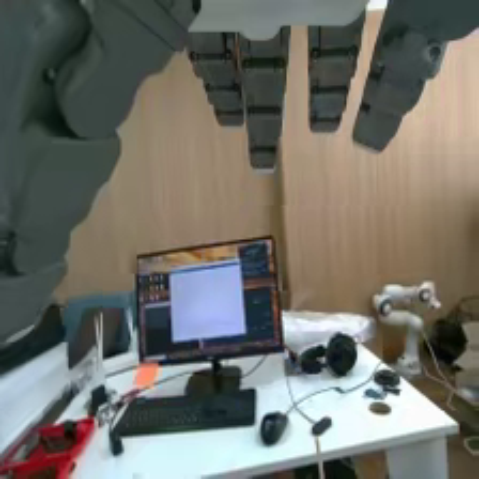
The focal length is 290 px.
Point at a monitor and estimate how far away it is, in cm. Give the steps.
Position in the image: (217, 302)
Endpoints: (138, 307), (279, 296)
Apparent size = √((279 - 138)² + (307 - 296)²) = 141 px
True size ≈ 52.3 cm
Depth = focal length · true size / apparent size = 290 · 52.3 / 141 = 107.6 cm
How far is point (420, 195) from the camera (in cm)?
283.5
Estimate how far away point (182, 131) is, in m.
2.749
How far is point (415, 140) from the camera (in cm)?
283.2
